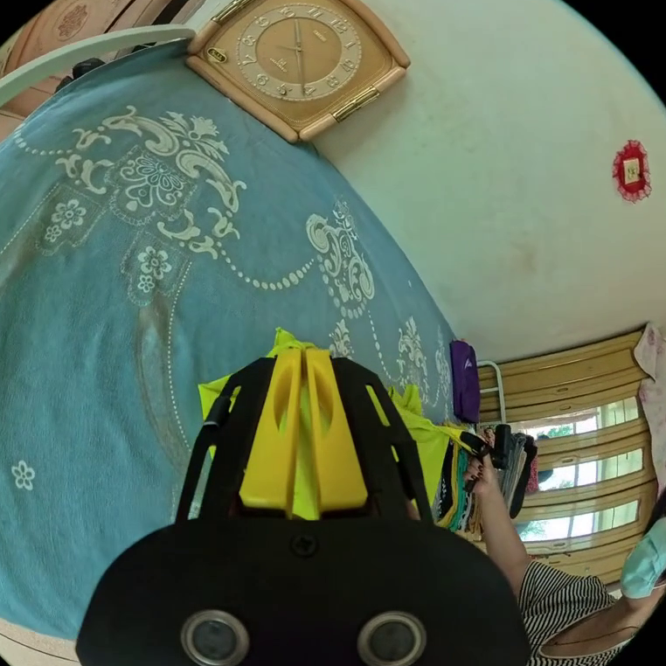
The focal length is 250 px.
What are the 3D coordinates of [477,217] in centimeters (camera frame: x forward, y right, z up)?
(75.8, 52.3, 42.1)

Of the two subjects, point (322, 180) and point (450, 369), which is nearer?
point (322, 180)

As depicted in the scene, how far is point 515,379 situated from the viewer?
1.619 meters

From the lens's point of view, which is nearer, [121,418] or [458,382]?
[121,418]

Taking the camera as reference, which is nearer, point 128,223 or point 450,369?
point 128,223

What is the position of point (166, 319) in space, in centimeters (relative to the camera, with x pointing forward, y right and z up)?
(21.3, -16.7, 1.8)

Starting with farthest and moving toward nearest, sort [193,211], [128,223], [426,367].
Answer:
[426,367]
[193,211]
[128,223]

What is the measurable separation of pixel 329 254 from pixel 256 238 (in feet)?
0.611

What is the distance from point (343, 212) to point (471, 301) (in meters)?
0.912

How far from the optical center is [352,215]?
64.0 centimetres

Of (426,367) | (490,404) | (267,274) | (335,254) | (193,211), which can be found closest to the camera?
(193,211)

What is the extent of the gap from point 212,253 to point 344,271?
1.017 ft

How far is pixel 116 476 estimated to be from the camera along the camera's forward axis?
0.429 ft

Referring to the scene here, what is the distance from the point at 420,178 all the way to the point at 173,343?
0.801 meters

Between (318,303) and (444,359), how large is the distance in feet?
2.926

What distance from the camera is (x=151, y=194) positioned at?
0.221 metres

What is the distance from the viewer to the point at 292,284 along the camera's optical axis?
386 millimetres

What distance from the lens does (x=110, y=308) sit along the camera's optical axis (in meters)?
0.167

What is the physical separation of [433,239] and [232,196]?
787 millimetres

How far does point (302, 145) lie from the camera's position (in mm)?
534

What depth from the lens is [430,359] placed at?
920 millimetres

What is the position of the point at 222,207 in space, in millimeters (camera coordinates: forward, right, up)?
(306, -152, 183)

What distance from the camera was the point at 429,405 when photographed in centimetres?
81.5
